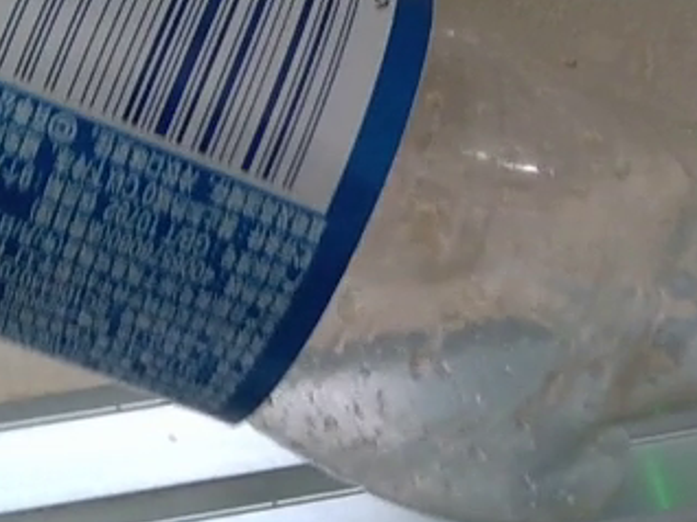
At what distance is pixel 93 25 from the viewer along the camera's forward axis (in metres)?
0.08

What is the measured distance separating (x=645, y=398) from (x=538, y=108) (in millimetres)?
61

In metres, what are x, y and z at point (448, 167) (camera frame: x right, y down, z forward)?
(0.016, -0.015, 0.138)

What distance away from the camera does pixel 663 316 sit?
15.6 cm

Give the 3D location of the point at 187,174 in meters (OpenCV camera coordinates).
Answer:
(-0.015, -0.008, 0.080)

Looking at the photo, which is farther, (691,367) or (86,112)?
(691,367)

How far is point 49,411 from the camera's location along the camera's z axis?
0.14 m

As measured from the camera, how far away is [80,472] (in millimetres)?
151

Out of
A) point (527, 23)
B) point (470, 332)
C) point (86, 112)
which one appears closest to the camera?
point (86, 112)

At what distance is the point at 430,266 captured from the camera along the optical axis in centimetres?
14.5

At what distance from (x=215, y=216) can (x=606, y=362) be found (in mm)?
98

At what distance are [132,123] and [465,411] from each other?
0.10 meters

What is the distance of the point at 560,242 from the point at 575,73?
2.9cm

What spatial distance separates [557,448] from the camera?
6.49 inches

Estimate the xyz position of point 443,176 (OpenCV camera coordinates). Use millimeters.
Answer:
(15, -14, 138)

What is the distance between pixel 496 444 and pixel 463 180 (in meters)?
0.05

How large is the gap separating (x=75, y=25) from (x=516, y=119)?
7.9cm

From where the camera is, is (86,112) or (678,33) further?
(678,33)

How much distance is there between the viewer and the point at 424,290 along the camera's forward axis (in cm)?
14.7

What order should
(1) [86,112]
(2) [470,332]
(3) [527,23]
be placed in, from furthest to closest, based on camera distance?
(2) [470,332] → (3) [527,23] → (1) [86,112]

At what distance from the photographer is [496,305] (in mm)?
150

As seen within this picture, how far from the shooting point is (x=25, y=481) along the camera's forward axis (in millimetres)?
150
